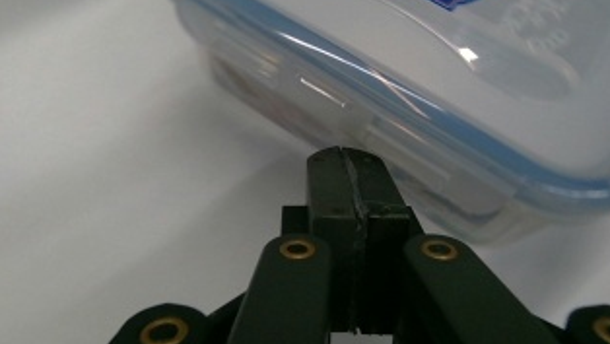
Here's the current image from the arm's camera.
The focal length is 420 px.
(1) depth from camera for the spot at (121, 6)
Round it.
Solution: ~16 centimeters.
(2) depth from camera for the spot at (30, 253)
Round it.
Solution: ~12 centimeters.
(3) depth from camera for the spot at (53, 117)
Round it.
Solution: ~14 centimeters.
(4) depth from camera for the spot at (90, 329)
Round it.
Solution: ~11 centimeters.
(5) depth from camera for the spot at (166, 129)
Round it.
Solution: ~14 centimeters.
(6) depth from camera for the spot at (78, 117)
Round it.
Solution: ~14 centimeters.
